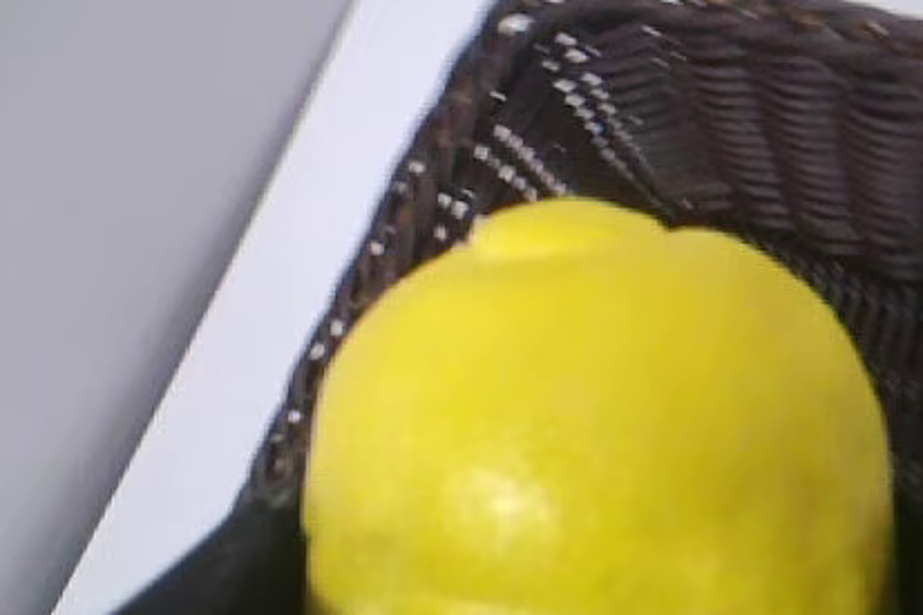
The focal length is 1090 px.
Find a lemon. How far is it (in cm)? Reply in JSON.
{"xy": [602, 535], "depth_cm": 9.0}
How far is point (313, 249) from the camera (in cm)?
44.5
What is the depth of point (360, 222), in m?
0.441
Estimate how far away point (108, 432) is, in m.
0.473
